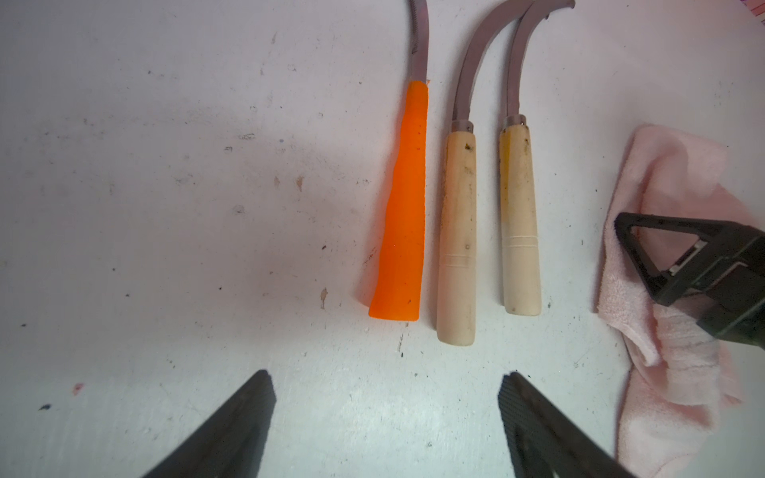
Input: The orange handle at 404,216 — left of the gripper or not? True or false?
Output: false
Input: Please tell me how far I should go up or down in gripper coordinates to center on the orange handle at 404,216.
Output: 1.0 in up
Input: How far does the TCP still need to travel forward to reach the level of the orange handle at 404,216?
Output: 3.4 in
